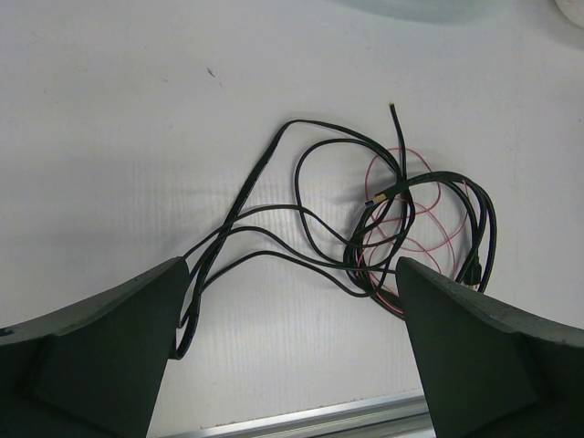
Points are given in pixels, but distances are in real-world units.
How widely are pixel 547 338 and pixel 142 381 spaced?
0.106 metres

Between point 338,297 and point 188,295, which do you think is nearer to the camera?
point 188,295

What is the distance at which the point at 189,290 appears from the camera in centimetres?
26.2

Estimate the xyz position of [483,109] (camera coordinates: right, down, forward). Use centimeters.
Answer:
(18.0, -11.0, 33.7)

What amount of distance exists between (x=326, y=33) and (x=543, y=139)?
0.812 feet

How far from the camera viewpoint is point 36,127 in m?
0.234

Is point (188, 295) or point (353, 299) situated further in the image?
point (353, 299)

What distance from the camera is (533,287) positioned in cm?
36.3

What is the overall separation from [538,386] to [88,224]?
0.261m

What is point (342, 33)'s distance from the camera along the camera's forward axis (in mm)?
294

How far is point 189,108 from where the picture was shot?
0.857 ft

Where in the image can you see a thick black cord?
(494, 234)

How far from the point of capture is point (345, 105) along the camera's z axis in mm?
296

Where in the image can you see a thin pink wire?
(426, 250)

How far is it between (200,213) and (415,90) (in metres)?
0.215

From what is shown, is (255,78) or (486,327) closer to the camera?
(486,327)

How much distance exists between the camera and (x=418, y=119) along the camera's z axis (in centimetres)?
31.7

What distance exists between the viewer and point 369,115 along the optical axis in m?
0.303

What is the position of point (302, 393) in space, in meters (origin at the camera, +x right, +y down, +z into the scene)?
(0.007, 0.139, 0.294)
